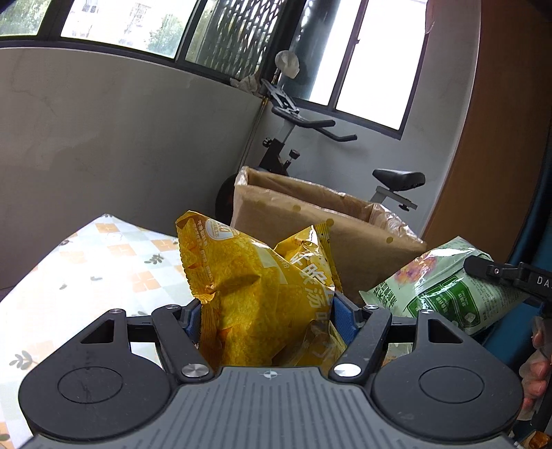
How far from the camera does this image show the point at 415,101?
110.6 centimetres

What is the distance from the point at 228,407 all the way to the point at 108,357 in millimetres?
40

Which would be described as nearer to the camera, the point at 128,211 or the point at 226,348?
the point at 226,348

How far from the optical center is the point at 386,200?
4.084 feet

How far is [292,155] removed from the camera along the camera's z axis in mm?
1252

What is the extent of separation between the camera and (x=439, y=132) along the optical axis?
104.9 centimetres

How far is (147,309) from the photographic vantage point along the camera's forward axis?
1.163 ft

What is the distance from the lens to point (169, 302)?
388 millimetres

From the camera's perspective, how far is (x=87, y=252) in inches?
16.17

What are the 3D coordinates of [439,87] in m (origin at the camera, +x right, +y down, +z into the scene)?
(0.878, -0.766, 1.003)

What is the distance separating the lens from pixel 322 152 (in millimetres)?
1449

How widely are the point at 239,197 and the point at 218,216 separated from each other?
4.115 feet

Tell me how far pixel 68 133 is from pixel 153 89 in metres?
0.44

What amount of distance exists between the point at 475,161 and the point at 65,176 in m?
1.47

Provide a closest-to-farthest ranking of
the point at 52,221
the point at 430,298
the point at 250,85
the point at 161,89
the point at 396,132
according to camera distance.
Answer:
the point at 430,298
the point at 52,221
the point at 161,89
the point at 396,132
the point at 250,85

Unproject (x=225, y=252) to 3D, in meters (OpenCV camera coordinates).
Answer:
(-0.022, 0.010, 0.118)

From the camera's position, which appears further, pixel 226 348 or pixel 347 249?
pixel 347 249

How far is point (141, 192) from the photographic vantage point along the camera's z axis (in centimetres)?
116.0

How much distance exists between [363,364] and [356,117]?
1.63 meters

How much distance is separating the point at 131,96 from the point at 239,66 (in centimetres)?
94.0

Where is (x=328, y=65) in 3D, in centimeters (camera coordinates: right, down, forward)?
(37.0, -113.7, 148.0)

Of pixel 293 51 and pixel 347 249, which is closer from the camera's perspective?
pixel 347 249

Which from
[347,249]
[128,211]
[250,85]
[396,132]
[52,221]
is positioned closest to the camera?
[347,249]
